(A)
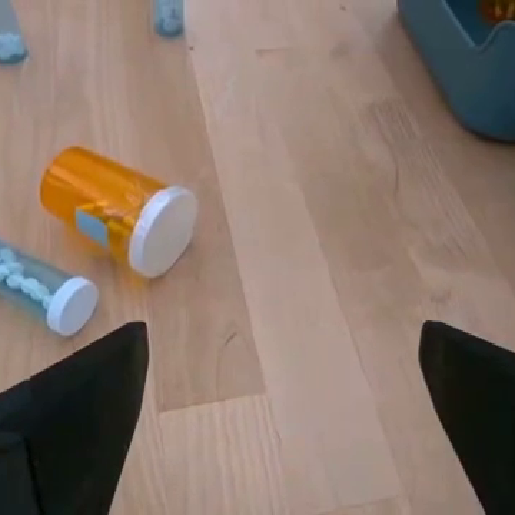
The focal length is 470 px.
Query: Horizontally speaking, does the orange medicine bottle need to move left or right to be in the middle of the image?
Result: right
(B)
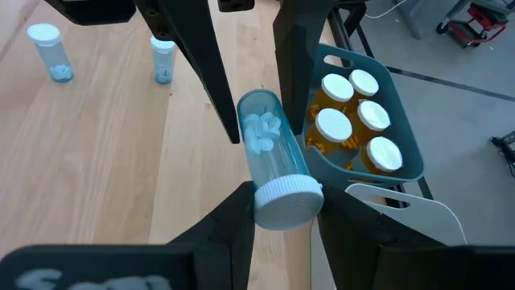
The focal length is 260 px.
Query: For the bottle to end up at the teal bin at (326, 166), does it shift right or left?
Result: right
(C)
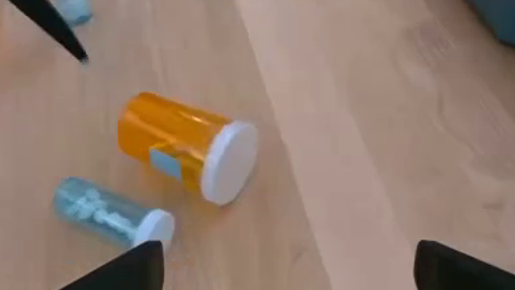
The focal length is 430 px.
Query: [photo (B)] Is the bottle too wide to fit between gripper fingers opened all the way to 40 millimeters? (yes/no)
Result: no
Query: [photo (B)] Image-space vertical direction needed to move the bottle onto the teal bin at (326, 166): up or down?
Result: down
